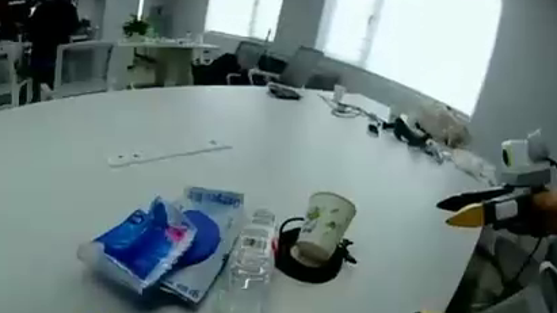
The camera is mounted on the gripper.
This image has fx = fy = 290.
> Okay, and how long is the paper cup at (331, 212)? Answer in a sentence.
Taking its longest dimension, the paper cup at (331, 212) measures about 98 millimetres.
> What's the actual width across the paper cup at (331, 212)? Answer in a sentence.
The true width of the paper cup at (331, 212) is 56 millimetres.
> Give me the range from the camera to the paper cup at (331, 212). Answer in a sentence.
The camera depth at the paper cup at (331, 212) is 384 millimetres.
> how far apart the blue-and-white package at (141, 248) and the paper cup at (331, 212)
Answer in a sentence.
The estimated distance from the paper cup at (331, 212) to the blue-and-white package at (141, 248) is 250 millimetres.
